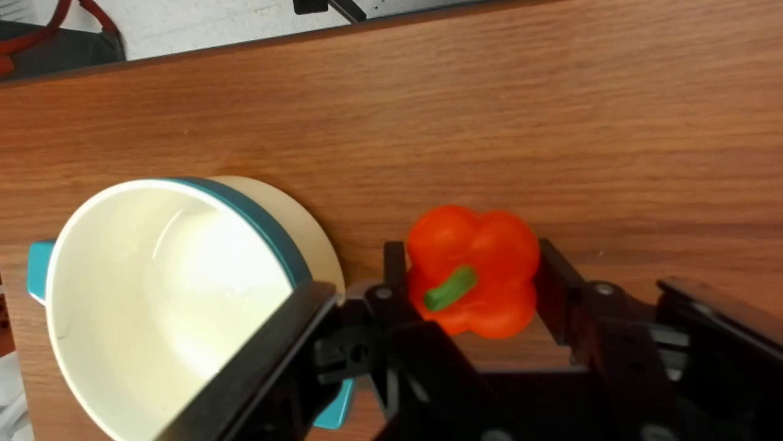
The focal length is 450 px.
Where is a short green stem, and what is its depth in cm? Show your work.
Location: (451, 290)
Opposite edges: (426, 307), (475, 272)
Size in pixels = √((475 − 426)² + (307 − 272)²) = 60 px
Actual size ≈ 2.0 cm
Depth = focal length × actual size / size in pixels = 450 × 2.0 / 60 = 15.0 cm
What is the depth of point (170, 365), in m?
0.232
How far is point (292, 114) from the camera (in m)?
0.229
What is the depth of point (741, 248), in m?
0.194
